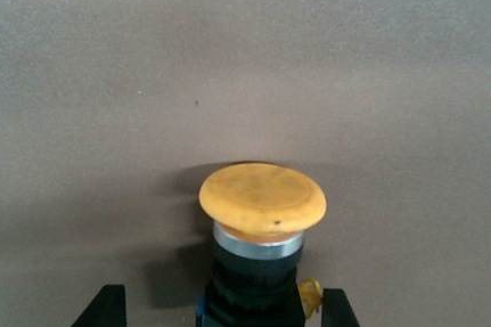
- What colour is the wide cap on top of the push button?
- The cap is yellow-orange.
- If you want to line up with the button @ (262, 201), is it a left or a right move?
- Right.
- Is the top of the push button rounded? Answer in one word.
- Yes
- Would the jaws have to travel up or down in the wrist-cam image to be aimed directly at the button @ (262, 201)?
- Up.
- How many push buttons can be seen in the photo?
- There is one push button.
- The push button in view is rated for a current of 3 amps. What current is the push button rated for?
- The push button is rated for 3 amps.
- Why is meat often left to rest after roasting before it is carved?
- Resting helps the meat keep more of its juices when it is cut.
